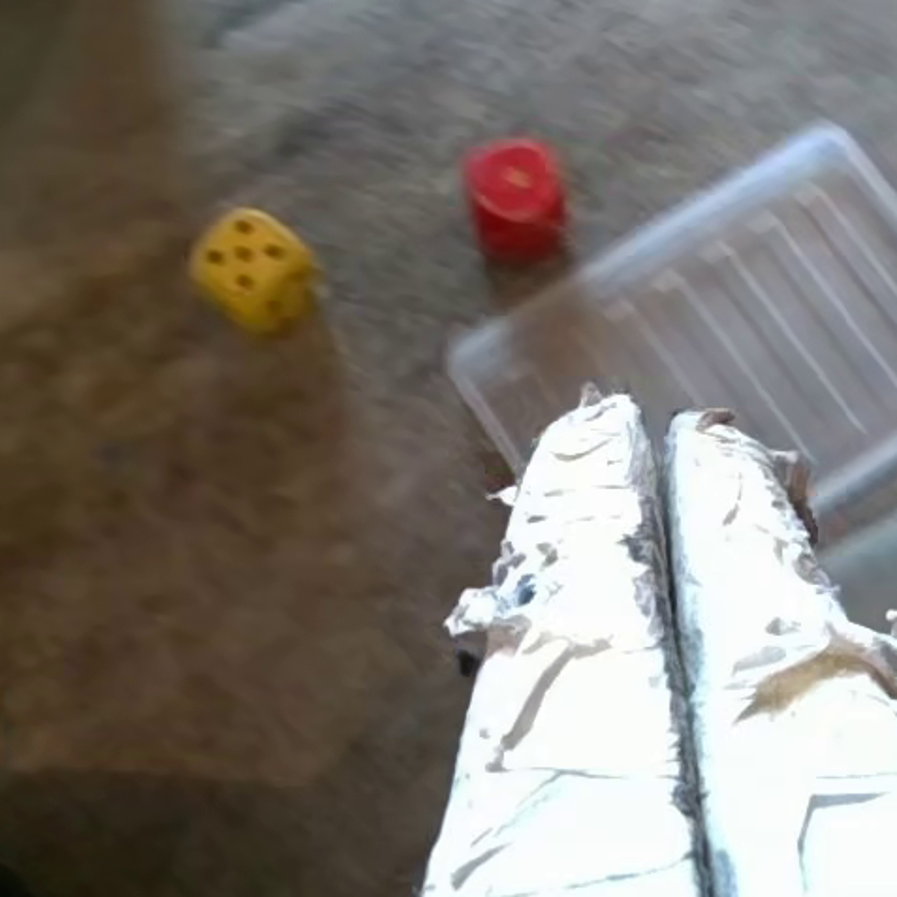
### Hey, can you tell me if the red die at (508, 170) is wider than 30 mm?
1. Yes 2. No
1. Yes

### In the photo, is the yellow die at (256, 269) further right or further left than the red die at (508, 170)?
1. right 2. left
2. left

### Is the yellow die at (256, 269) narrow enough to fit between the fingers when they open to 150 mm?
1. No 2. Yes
2. Yes

